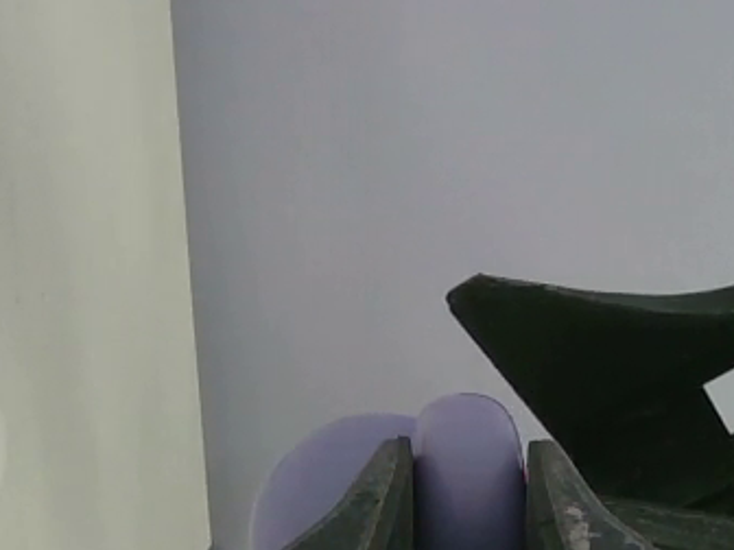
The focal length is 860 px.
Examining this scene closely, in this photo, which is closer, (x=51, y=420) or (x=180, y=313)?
(x=51, y=420)

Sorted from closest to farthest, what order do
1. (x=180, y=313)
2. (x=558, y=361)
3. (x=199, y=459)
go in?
(x=558, y=361) < (x=180, y=313) < (x=199, y=459)

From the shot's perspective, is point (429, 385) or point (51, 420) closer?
point (51, 420)

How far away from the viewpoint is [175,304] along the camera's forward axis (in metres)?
0.649

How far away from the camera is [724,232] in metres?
0.730

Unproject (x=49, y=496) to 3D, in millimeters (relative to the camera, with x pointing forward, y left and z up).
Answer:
(404, 144, -102)

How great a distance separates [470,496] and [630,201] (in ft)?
2.084

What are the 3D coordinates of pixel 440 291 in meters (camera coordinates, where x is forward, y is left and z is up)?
(0.748, -0.065, -0.015)

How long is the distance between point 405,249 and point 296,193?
10.3cm

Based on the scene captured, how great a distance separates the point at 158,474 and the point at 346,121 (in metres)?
0.324

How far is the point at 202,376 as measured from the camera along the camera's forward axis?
765 millimetres

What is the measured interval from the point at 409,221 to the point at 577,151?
0.156 meters

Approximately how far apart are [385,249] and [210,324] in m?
0.164

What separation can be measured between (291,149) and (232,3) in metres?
0.122

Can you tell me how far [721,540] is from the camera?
0.534 ft

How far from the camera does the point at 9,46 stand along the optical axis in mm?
389

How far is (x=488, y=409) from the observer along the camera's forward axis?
150 mm

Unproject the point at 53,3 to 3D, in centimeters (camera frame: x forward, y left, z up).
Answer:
(44.2, 14.8, 12.9)

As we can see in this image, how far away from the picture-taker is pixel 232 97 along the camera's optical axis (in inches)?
28.75

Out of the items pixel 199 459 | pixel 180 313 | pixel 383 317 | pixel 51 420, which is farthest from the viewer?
pixel 383 317

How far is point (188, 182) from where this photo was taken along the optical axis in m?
0.740

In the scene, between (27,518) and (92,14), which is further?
(92,14)

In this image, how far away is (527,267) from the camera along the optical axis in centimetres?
74.2
